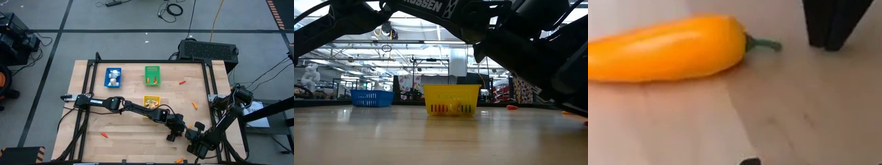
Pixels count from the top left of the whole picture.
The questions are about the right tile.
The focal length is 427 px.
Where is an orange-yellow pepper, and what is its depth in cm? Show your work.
Pixel: (653, 50)
Endpoints: (659, 24), (671, 80)
Apparent size = sqrt((671 - 659)^2 + (80 - 24)^2) = 57 px
Real size ≈ 1.6 cm
Distance = focal length * real size / apparent size = 427 * 1.6 / 57 = 12.0 cm
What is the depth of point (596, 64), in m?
0.112
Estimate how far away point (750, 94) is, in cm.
12.6
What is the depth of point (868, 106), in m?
0.129
